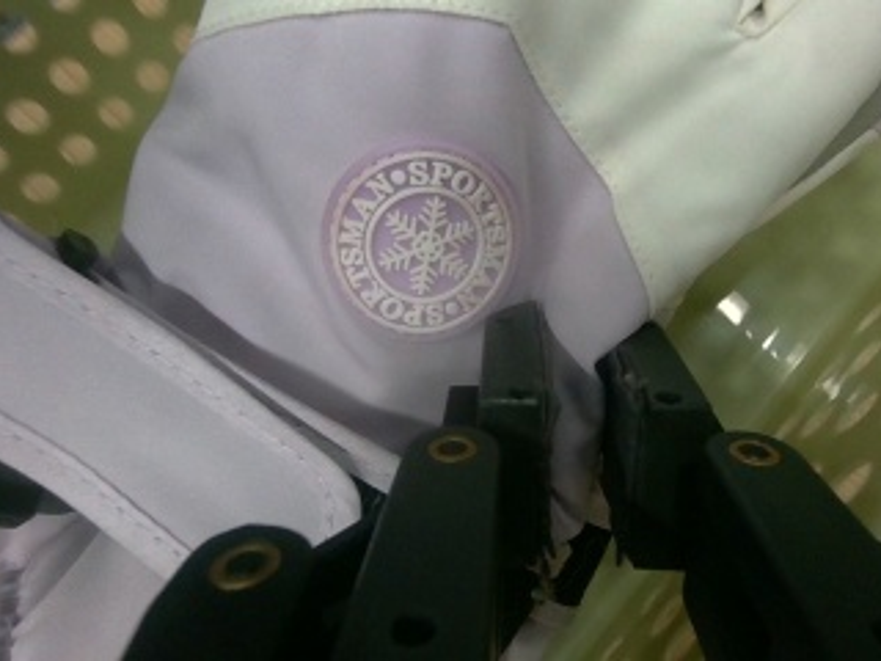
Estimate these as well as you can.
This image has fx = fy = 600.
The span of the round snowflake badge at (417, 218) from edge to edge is 2.6 cm.
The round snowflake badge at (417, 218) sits 8.3 cm from the camera.
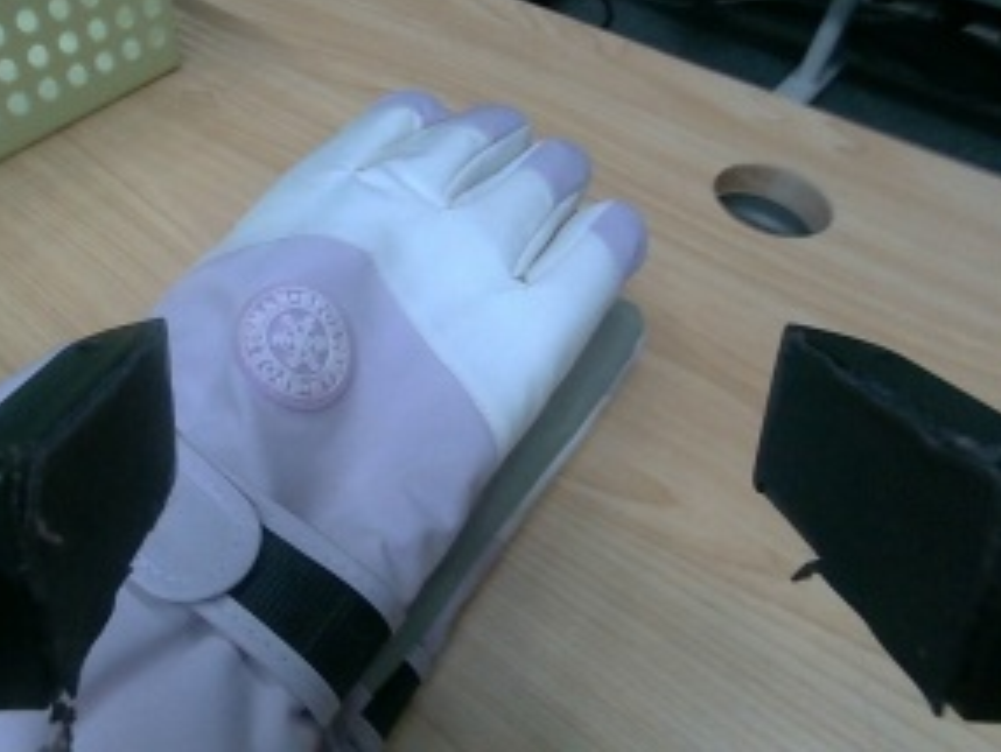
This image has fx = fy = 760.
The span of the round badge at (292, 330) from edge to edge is 2.6 cm.
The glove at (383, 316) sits 18.6 cm from the camera.
